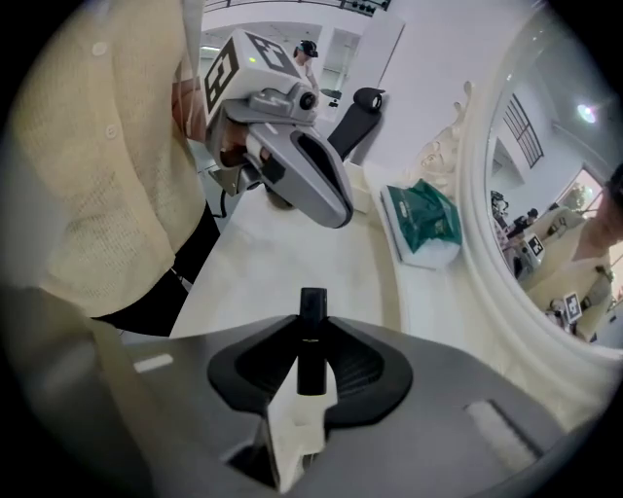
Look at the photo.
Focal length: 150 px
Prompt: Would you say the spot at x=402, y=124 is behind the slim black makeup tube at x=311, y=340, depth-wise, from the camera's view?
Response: yes

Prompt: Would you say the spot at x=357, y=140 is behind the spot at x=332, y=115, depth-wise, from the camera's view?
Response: no

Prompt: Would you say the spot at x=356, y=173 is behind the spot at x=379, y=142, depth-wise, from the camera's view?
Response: no

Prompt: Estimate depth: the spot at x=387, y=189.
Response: approximately 25.0 cm

